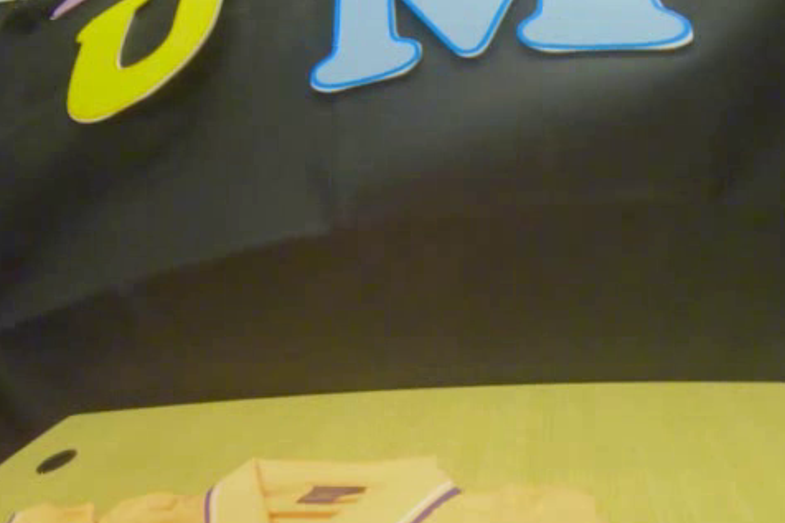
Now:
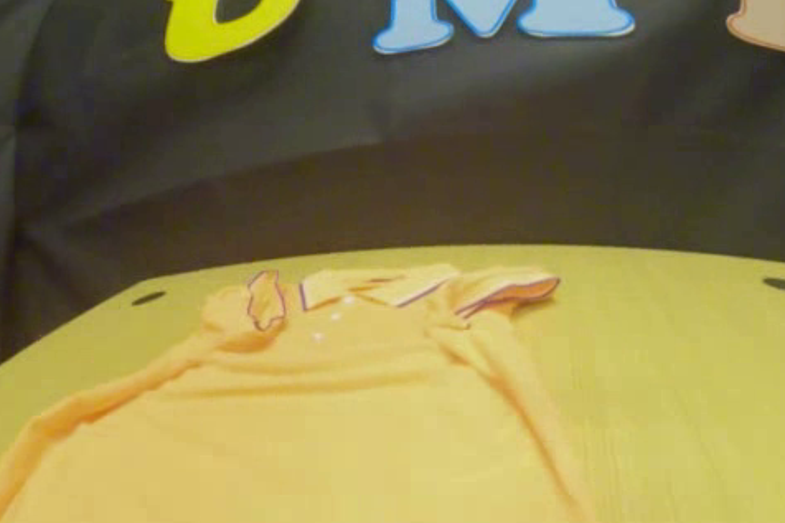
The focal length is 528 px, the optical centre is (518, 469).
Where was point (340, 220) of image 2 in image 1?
[288, 347]
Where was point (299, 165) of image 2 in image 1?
[225, 269]
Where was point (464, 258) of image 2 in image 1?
[462, 414]
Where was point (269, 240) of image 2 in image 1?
[203, 372]
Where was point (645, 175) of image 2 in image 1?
[720, 269]
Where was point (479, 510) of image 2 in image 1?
out of view
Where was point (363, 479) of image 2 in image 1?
out of view
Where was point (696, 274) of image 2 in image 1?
out of view
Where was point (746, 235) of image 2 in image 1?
out of view
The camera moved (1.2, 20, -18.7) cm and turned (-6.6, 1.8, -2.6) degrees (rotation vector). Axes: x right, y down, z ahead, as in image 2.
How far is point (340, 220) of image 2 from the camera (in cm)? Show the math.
Match in image 1: (288, 347)
Lens distortion: too large to triangulate
Depth by eye ≈ 66.2 cm
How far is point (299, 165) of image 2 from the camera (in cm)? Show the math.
Match in image 1: (225, 269)
Lens distortion: too large to triangulate
Depth by eye ≈ 60.1 cm
